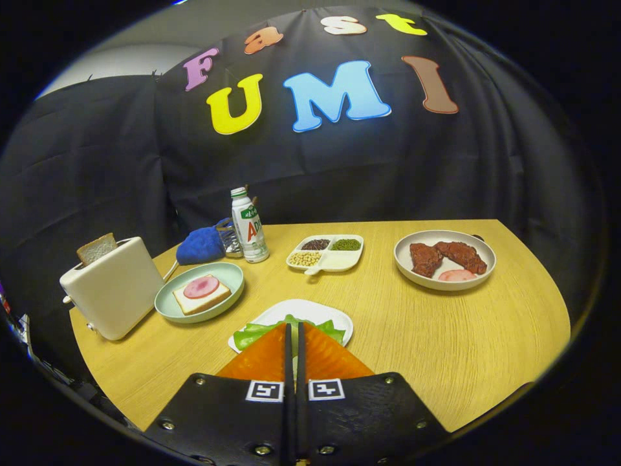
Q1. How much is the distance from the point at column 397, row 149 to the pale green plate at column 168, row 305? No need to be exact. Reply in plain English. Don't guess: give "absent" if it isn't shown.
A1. That's roughly 0.81 m.

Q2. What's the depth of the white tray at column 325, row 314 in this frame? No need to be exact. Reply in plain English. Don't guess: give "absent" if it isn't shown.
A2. It's about 0.29 m away.

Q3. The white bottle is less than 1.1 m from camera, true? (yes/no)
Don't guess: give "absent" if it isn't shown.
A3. Yes.

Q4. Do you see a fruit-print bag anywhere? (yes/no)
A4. No.

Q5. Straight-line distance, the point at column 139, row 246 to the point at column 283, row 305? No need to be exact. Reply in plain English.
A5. Around 0.33 m.

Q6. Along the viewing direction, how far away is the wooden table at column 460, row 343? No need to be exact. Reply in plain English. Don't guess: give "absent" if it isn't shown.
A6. That's 0.17 m.

